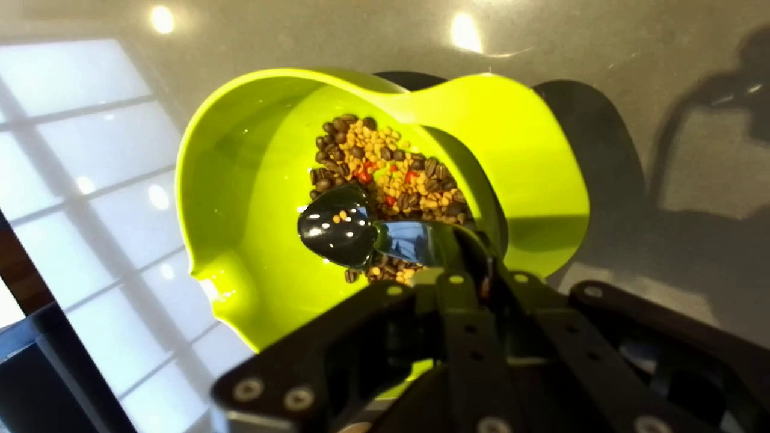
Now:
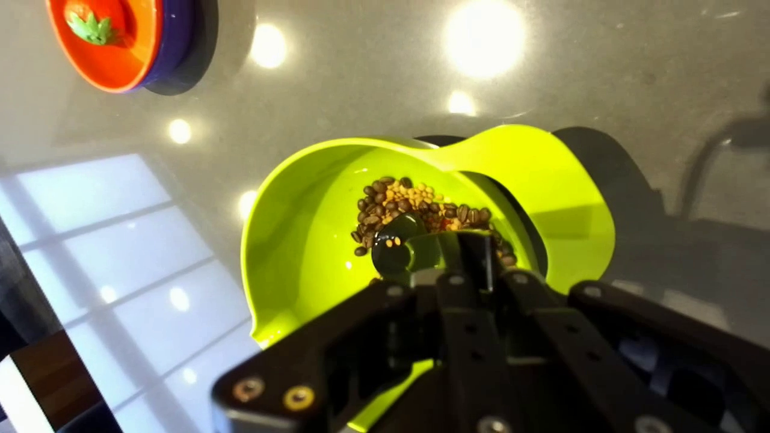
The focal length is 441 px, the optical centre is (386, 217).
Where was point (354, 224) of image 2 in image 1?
[310, 164]
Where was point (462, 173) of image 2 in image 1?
[425, 129]
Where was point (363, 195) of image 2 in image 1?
[322, 132]
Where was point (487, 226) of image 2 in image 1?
[453, 184]
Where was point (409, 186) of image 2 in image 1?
[373, 128]
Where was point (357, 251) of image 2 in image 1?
[312, 194]
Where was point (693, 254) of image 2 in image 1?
[672, 243]
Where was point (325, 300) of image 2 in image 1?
[275, 244]
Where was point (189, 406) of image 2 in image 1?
[139, 323]
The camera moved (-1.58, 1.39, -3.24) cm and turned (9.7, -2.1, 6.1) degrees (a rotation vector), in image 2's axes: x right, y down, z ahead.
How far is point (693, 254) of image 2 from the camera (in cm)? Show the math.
In image 1: (672, 243)
Lens distortion: small
Without the rotation = (672, 243) rotated by (-9.7, 2.1, -6.1) degrees = (707, 288)
Shift in y = 288 - 254 = 34 px
Pixels from centre = 288 - 217 = 71 px
Depth = (focal length * move down - pixels from centre * move ahead) / shift = (441 * 1.39 - 71 * (-3.24)) / 34 = (612.99 - (-230.04)) / 34 = 843.03 / 34 = 24.8 cm
